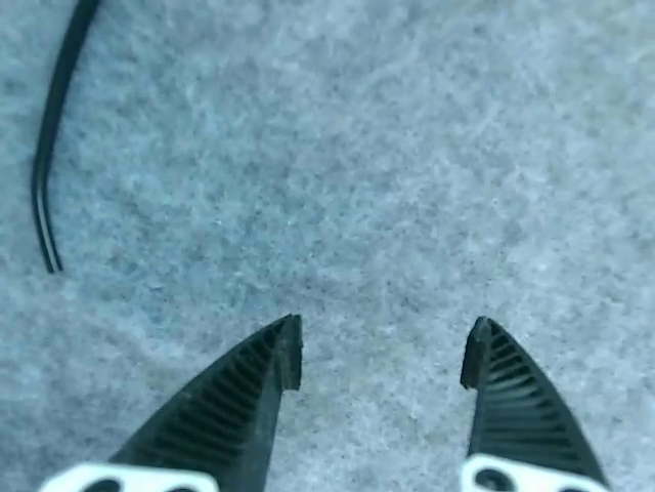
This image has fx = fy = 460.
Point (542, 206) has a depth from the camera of 0.130 m.
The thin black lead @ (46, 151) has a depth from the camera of 0.116 m.
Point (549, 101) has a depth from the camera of 0.127 m.
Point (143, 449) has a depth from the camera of 0.079 m.
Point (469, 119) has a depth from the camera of 0.125 m.
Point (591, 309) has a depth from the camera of 0.136 m.
